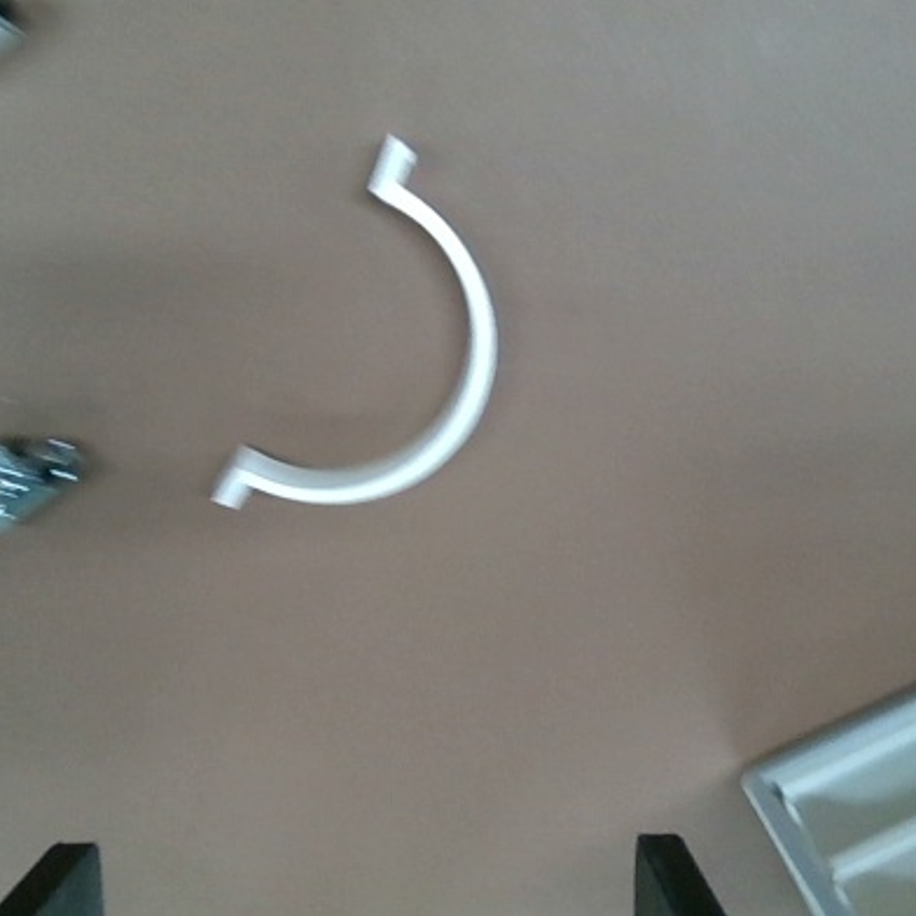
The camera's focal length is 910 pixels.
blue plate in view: No
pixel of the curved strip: (480, 370)
